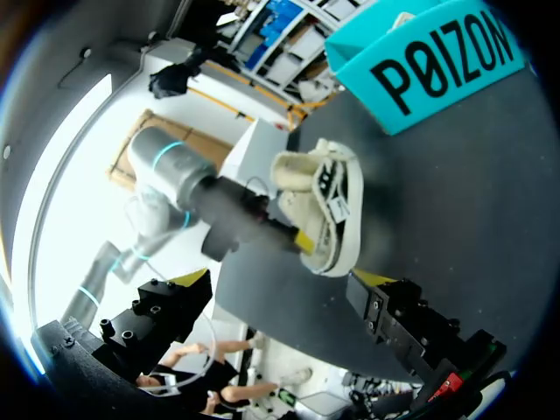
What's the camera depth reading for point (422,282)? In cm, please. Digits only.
15.9
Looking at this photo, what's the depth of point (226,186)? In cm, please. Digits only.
25.1
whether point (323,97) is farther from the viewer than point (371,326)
Yes.
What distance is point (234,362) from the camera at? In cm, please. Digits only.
130.1
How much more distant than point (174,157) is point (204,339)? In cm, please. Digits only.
101.3
